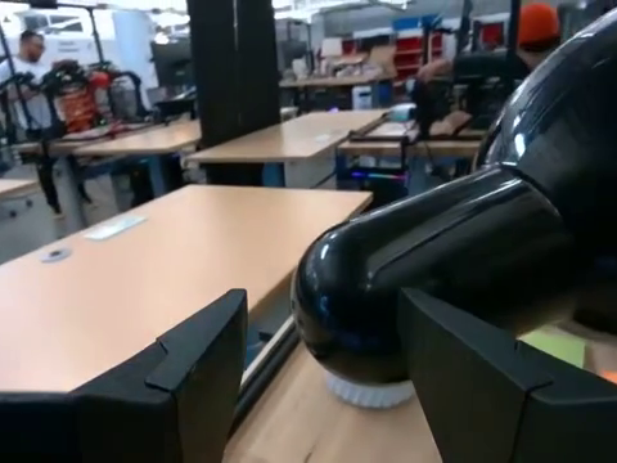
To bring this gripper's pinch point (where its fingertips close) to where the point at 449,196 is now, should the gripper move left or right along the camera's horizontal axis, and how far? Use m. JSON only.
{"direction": "right", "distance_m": 0.038}

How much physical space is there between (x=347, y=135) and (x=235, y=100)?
0.717 m

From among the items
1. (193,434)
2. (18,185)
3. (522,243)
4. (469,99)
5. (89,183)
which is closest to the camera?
(193,434)

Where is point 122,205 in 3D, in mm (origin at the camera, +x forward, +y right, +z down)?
(3008, -1370, -194)

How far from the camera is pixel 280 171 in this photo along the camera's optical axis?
2.206m

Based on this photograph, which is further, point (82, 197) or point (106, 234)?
point (82, 197)

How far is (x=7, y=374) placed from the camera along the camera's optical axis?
580 mm

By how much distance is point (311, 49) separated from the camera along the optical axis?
438.2 centimetres

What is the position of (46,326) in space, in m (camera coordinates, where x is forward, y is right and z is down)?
(0.694, -0.452, 0.163)

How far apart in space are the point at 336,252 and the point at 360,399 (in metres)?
0.379

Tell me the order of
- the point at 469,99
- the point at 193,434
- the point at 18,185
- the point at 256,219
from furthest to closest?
the point at 469,99 → the point at 18,185 → the point at 256,219 → the point at 193,434

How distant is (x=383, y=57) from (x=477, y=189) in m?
4.263

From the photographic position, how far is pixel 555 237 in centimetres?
11.6

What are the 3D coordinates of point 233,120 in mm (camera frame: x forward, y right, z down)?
(2435, -444, -653)

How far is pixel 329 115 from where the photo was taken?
122.85 inches

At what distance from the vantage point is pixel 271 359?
1.742ft

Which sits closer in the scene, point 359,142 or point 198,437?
point 198,437

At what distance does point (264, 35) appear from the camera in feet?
8.668

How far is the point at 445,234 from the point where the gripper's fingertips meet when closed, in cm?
4.0

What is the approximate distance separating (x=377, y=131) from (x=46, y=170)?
2.307 m

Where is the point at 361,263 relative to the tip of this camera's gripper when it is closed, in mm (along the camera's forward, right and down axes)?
(10, 10, -11)

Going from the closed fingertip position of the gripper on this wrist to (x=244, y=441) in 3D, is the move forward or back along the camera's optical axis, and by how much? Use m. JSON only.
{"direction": "forward", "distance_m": 0.318}

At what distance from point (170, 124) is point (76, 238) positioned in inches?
90.54

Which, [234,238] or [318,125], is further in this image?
[318,125]

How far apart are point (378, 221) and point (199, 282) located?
2.371 ft

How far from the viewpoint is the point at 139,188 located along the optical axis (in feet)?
9.600

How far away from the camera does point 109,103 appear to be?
3.380m
